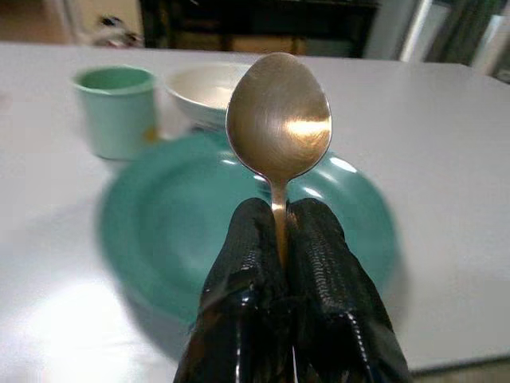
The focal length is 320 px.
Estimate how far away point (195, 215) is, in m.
0.279
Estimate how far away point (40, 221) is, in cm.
26.5
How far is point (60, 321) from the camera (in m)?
0.203
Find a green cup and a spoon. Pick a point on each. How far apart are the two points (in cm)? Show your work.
Green cup: pixel (117, 108), depth ≈ 30.3 cm
Spoon: pixel (278, 116), depth ≈ 12.4 cm
Offset across the image ≈ 14.6 cm
Depth offset = 30.3 - 12.4 = 17.9 cm
Distance = √(offset across the image² + depth offset²) = √(14.6² + 17.9²) = 23.1 cm
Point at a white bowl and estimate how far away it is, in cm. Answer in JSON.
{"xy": [205, 90], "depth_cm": 42.4}
